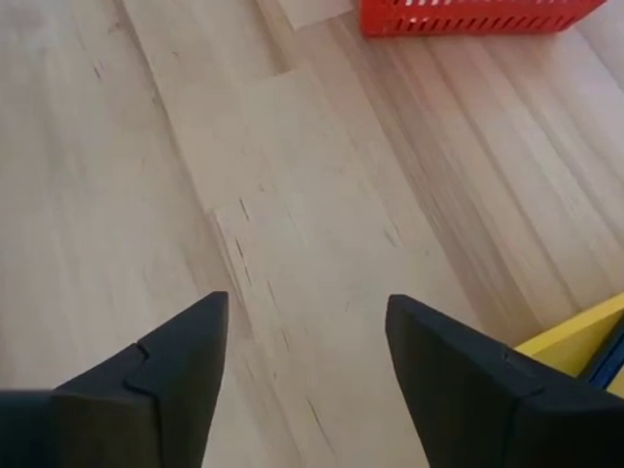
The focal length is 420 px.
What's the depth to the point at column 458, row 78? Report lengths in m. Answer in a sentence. Seen from the camera, the point at column 458, row 78 lies at a depth of 0.261 m.
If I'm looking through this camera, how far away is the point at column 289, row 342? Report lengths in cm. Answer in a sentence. From the viewpoint of this photo, the point at column 289, row 342 is 21.6 cm away.
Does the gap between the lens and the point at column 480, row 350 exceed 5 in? nope
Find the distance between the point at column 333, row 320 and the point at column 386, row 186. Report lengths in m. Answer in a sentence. A straight line from the point at column 333, row 320 to the point at column 386, row 186 would be 0.080 m long.
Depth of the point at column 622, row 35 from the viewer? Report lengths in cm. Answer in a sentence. The point at column 622, row 35 lies at roughly 27.4 cm from the camera.
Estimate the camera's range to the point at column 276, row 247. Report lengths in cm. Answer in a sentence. The estimated depth of the point at column 276, row 247 from the camera is 22.8 cm.
